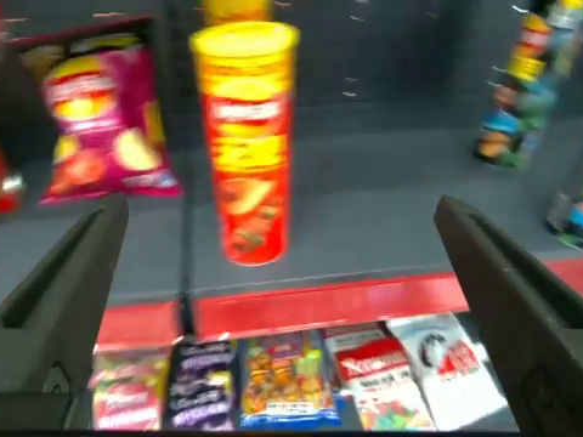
From the viewpoint of this photo, the point at column 304, row 387 is 677 mm away.
The distance from the camera to the point at column 415, row 109 is 616 mm.
Of the two, the point at column 391, row 273 and the point at column 160, row 359, the one nearest the camera is the point at column 391, row 273.
